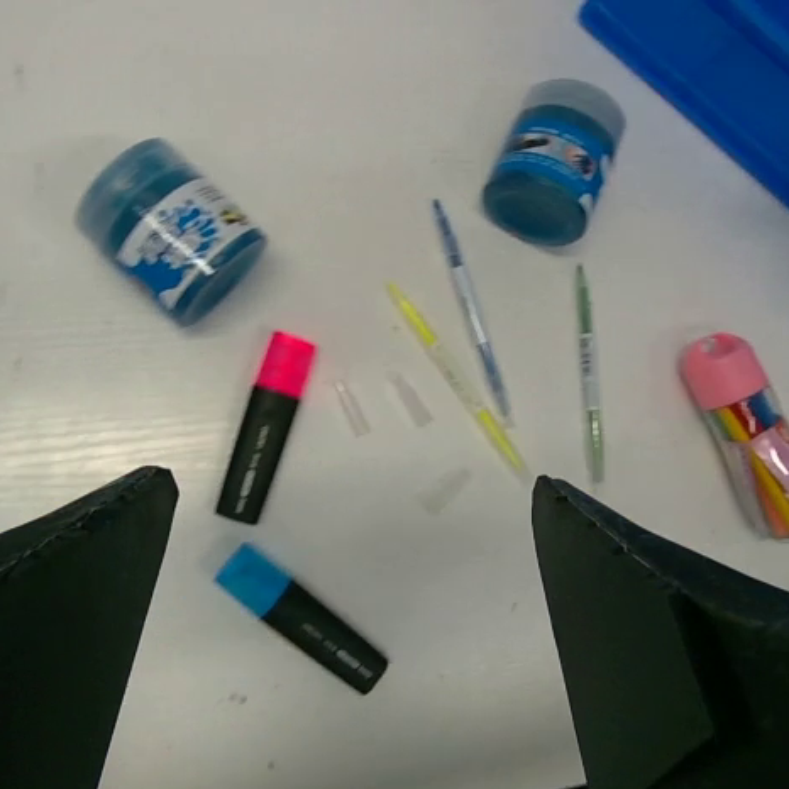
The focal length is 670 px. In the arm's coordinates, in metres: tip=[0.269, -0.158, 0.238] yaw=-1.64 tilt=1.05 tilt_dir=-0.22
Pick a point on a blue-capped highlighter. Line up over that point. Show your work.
Blue-capped highlighter: pixel (295, 618)
Going straight down, the gripper lands at: (262, 500)
Gap right in the image: about 0.019 m
Gap up in the image: about -0.061 m
Image right, in the arm's axes = (cos(yaw), sin(yaw)) = (cos(-1.64), sin(-1.64)) = (-0.069, -0.998)
Image up, in the arm's axes = (-sin(yaw), cos(yaw)) = (0.998, -0.069)
Move = gap right * image right + gap up * image up = 0.019 * (-0.069, -0.998) + (-0.061) * (0.998, -0.069) = (-0.062, -0.015) m
Goal = tip + move = (0.269, -0.158) + (-0.062, -0.015) = (0.207, -0.173) m
Length of the move = sqrt((-0.062)^2 + (-0.015)^2) = 0.064 m
Lined up to begin with (within 0.02 m)? 0.064 >= 0.02, so no
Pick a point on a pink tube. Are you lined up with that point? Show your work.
Pink tube: pixel (757, 437)
Going straight down, the gripper lands at: (262, 500)
Gap right in the image: about 0.292 m
Gap up in the image: about 0.042 m
Image right, in the arm's axes = (cos(yaw), sin(yaw)) = (cos(-1.64), sin(-1.64)) = (-0.069, -0.998)
Image up, in the arm's axes = (-sin(yaw), cos(yaw)) = (0.998, -0.069)
Move = gap right * image right + gap up * image up = 0.292 * (-0.069, -0.998) + 0.042 * (0.998, -0.069) = (0.022, -0.294) m
Goal = tip + move = (0.269, -0.158) + (0.022, -0.294) = (0.291, -0.452) m
Length of the move = sqrt(0.022^2 + (-0.294)^2) = 0.295 m
Lined up (within 0.02 m)? 0.295 >= 0.02, so no
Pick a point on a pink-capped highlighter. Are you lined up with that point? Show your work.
Pink-capped highlighter: pixel (266, 425)
Going straight down, the gripper lands at: (262, 500)
Gap right in the image: about 0.000 m
Gap up in the image: about 0.040 m
Image right, in the arm's axes = (cos(yaw), sin(yaw)) = (cos(-1.64), sin(-1.64)) = (-0.069, -0.998)
Image up, in the arm's axes = (-sin(yaw), cos(yaw)) = (0.998, -0.069)
Move = gap right * image right + gap up * image up = 0.000 * (-0.069, -0.998) + 0.040 * (0.998, -0.069) = (0.040, -0.003) m
Goal = tip + move = (0.269, -0.158) + (0.040, -0.003) = (0.309, -0.161) m
Length of the move = sqrt(0.040^2 + (-0.003)^2) = 0.040 m
Lined up (within 0.02 m)? 0.040 >= 0.02, so no
